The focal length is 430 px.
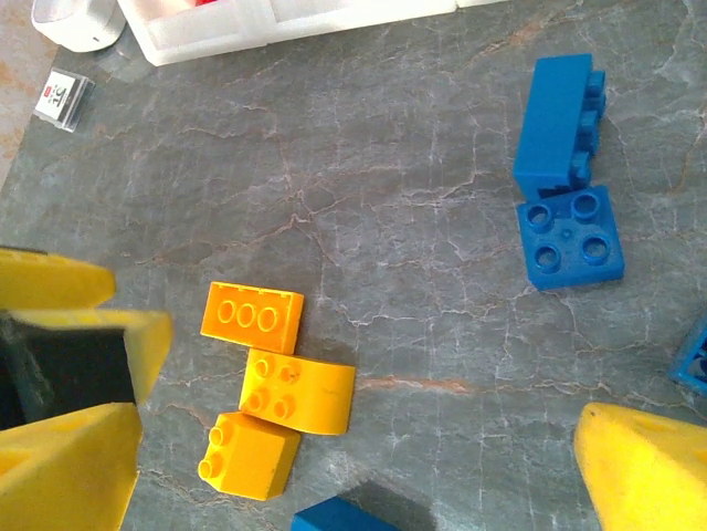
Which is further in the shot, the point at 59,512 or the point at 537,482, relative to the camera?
the point at 537,482

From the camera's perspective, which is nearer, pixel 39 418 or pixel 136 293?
pixel 39 418

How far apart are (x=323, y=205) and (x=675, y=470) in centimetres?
20.1

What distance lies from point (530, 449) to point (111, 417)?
0.146 metres

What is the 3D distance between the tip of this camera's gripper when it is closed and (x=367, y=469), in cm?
11.9

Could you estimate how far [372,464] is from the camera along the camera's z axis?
0.195 meters

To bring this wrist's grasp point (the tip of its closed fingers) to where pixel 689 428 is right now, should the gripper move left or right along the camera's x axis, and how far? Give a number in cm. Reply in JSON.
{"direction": "right", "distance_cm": 5.9}

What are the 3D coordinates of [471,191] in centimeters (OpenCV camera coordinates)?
(5.3, -3.2, 20.1)

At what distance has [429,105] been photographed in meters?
0.223

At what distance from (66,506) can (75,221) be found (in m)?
0.384

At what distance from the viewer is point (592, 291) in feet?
0.544

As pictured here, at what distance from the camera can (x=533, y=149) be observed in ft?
0.519

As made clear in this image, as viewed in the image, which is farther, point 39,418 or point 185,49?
point 185,49

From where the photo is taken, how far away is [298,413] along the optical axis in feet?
0.651

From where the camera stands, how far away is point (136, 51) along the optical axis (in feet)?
1.309

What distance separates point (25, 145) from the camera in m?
0.484

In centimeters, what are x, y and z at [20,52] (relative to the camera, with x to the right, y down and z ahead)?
(-41.8, -25.9, 53.1)

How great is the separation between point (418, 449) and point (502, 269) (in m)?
0.086

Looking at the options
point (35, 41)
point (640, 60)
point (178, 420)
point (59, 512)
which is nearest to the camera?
point (59, 512)

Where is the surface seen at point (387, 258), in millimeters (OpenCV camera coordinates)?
(15, -2, 215)

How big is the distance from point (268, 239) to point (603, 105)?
7.17 inches

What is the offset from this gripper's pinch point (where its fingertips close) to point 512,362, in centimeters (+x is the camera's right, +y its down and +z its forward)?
(6.2, 0.6, 8.2)

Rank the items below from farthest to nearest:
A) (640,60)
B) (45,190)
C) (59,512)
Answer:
(45,190), (640,60), (59,512)

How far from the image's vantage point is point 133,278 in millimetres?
322

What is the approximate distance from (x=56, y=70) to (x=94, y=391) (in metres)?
0.454

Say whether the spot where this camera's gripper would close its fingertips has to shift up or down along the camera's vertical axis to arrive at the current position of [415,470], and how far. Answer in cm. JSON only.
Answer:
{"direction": "down", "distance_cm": 5.5}

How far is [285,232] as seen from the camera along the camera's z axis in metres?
0.254
